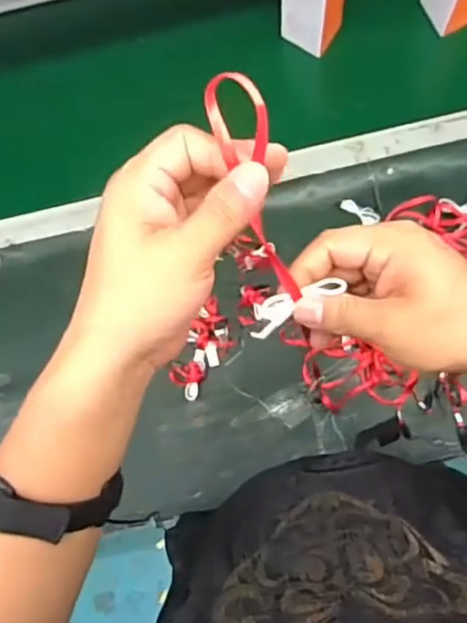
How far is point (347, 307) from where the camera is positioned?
0.35m

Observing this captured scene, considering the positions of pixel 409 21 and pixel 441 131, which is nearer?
pixel 441 131

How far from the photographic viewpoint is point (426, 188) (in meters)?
0.81

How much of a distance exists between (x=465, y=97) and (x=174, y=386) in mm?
763

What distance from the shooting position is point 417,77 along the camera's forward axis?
106.7cm

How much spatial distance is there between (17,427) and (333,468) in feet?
0.86

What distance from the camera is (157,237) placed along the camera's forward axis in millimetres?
300

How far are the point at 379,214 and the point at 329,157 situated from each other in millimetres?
102

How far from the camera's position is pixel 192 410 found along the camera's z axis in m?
0.81

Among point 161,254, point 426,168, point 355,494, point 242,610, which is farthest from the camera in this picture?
point 426,168

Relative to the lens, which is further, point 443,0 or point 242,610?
point 443,0

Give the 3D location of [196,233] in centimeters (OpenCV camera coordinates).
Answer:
(-1.7, -3.8, 30.3)

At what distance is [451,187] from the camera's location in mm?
813

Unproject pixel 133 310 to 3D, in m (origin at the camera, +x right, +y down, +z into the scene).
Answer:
(-0.049, 0.000, 0.308)

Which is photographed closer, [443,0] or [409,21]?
[443,0]

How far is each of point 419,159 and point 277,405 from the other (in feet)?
1.25

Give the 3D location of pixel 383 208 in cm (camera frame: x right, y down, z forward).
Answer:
(20.2, -13.6, 82.2)

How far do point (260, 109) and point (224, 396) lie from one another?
0.55m

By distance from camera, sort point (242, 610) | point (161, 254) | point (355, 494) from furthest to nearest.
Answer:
1. point (355, 494)
2. point (242, 610)
3. point (161, 254)

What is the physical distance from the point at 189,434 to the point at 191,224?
53.9cm

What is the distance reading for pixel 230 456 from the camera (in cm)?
79.3

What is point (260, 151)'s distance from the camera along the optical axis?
0.31m

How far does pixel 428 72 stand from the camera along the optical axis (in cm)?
106.4
